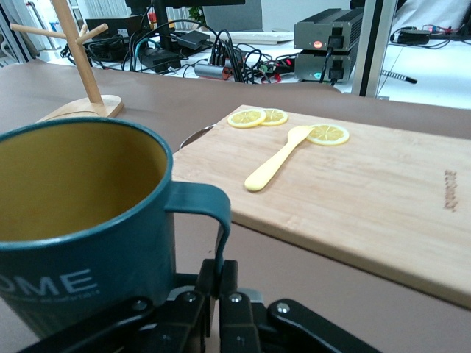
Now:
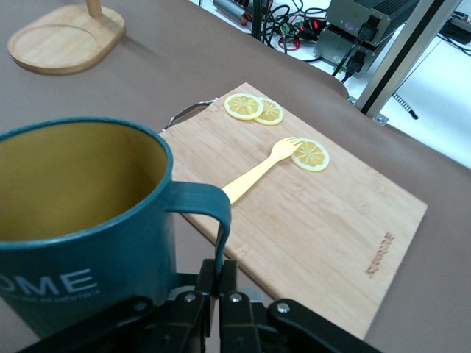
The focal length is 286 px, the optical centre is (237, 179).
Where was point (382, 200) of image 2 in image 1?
[421, 148]
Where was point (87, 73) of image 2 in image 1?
hidden
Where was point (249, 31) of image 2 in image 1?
[232, 80]
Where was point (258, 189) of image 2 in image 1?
[287, 170]
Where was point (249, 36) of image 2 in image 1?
[233, 82]
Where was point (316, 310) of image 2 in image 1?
[408, 257]
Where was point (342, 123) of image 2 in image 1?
[347, 108]
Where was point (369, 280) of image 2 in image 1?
[454, 214]
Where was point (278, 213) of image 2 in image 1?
[317, 183]
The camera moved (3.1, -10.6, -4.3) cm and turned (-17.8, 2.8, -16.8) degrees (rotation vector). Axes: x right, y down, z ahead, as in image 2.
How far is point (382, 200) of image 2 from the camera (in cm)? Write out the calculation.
Same point in image 1: (421, 148)
Lens distortion: small
With the camera's turn undone = (421, 148) rotated by (17.8, -2.8, 16.8) degrees = (425, 112)
Parallax in y = 112 - 200 = -88 px
Pixels from centre = 112 - 179 = -67 px
Depth = (focal length * move down - pixels from centre * move ahead) / parallax = (286 * (-10.6) - (-67) * (-4.3)) / (-88) = (-3031.6 - 288.1) / (-88) = -3319.7 / (-88) = 37.7 cm
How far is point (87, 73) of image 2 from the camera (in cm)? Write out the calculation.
Same point in image 1: hidden, so can't triangulate
Depth ~ 45.1 cm
